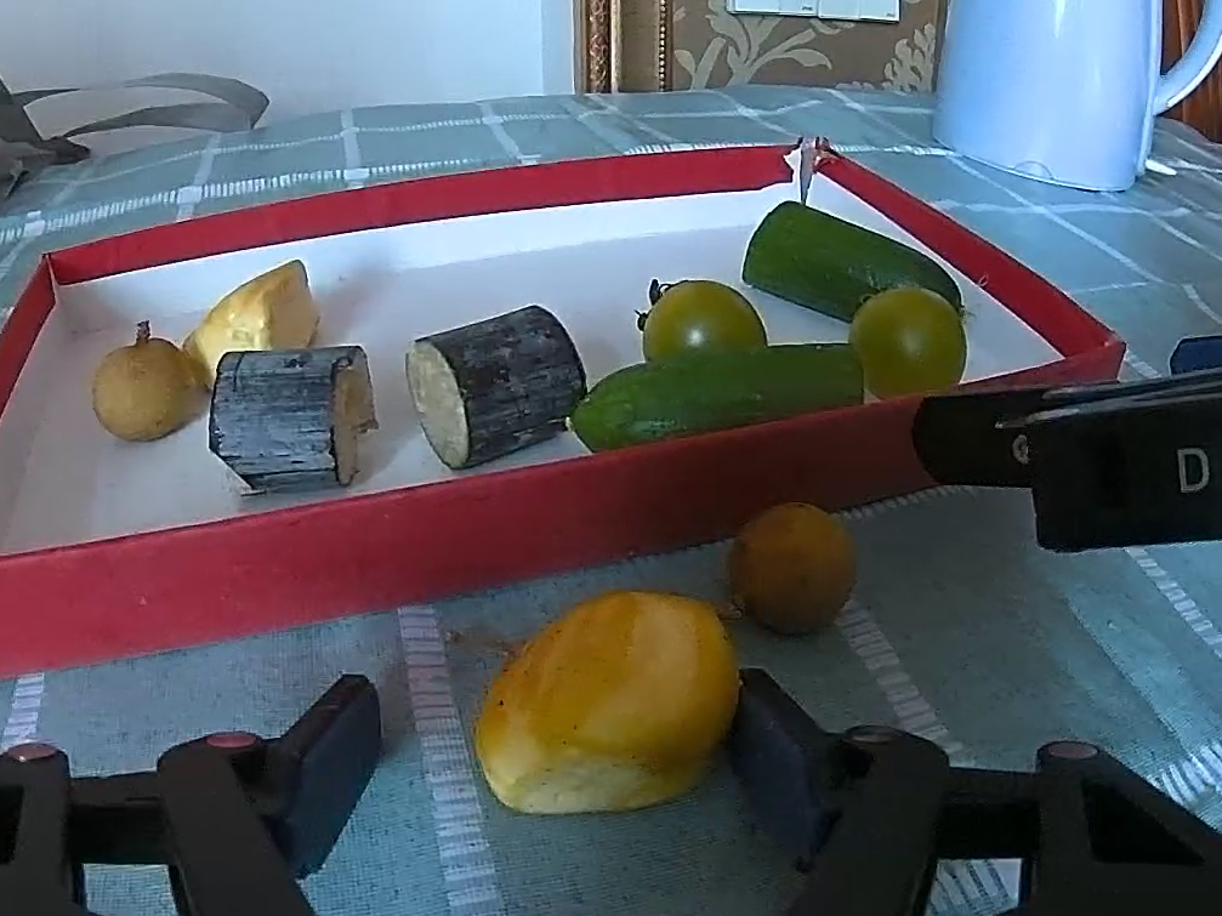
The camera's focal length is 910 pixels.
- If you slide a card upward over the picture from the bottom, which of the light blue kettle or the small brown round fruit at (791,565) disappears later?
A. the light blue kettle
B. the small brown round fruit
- A
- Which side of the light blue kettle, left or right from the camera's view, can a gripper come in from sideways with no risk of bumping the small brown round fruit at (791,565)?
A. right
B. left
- A
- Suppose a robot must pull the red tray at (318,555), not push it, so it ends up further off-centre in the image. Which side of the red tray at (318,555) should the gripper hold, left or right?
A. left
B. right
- A
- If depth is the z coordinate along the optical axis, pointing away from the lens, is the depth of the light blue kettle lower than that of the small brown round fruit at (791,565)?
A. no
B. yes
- A
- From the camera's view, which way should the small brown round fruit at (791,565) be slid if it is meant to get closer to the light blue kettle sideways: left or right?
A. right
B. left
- A
